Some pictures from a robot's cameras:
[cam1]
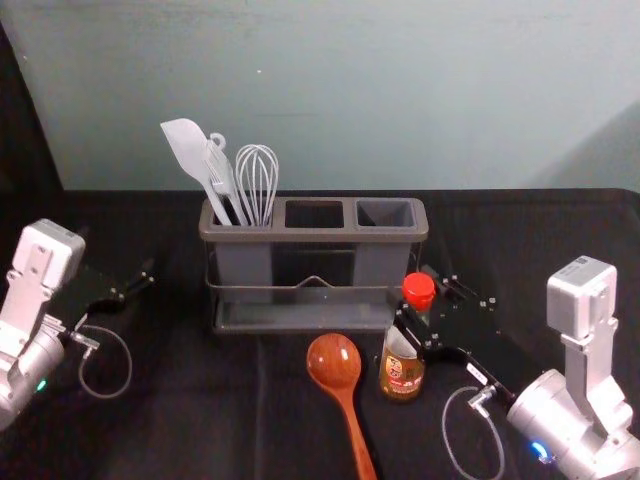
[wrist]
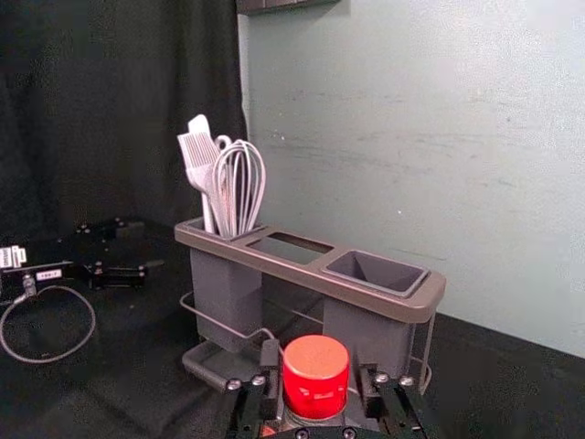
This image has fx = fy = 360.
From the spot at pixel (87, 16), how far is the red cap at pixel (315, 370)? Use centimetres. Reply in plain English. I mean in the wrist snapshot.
Taking depth into account, the spot at pixel (87, 16) and the red cap at pixel (315, 370) are 81.2 centimeters apart.

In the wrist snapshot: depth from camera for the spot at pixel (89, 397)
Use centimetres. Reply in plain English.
The z-distance from the camera to the spot at pixel (89, 397) is 34.5 centimeters.

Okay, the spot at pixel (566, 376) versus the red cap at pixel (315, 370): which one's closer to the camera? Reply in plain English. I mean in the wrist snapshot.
Measured from the camera, the closer of the spot at pixel (566, 376) and the red cap at pixel (315, 370) is the red cap at pixel (315, 370).

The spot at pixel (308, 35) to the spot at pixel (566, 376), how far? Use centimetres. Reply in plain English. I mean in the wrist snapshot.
Between the spot at pixel (308, 35) and the spot at pixel (566, 376), the distance is 75.4 centimeters.

